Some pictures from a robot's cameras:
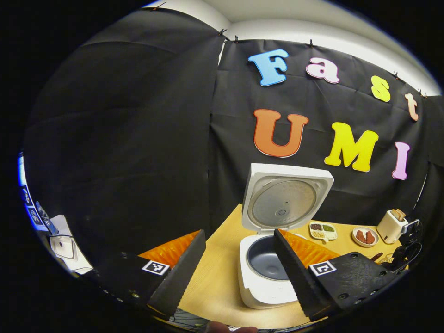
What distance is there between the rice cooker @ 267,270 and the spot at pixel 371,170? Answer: 85.1 centimetres
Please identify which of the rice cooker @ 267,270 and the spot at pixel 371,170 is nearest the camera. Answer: The rice cooker @ 267,270
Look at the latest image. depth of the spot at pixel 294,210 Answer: 35.5 centimetres
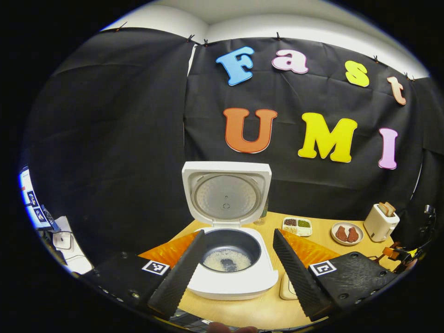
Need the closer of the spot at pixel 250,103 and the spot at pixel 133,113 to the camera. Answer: The spot at pixel 133,113
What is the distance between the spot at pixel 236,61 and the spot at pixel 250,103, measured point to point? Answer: 36.6 centimetres
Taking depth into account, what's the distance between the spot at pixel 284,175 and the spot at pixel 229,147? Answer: 38.4 centimetres
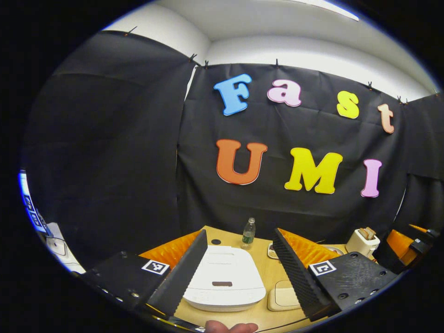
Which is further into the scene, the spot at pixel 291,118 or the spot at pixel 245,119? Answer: The spot at pixel 245,119
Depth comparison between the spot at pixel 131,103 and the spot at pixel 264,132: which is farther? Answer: The spot at pixel 264,132
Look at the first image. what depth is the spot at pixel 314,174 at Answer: 29.3 centimetres
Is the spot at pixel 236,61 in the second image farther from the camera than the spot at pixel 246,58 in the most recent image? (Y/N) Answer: N
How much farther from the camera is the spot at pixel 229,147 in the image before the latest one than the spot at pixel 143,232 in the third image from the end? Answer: 25.6 centimetres
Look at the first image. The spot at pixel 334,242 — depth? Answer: 41.9 centimetres
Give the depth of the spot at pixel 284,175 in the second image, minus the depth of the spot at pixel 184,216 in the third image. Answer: -18.8 centimetres
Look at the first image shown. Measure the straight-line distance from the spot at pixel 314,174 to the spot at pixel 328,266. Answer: 29.0 centimetres
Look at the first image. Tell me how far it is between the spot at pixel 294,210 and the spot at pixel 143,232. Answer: 73.5 centimetres
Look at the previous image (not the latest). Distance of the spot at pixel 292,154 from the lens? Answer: 75.8 centimetres
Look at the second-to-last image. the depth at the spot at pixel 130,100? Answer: 59.4 centimetres
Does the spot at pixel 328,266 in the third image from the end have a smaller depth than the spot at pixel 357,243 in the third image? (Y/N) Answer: Y
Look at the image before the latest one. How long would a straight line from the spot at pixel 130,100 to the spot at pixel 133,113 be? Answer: 8.6 centimetres
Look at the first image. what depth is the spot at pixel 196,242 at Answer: 11.7 centimetres
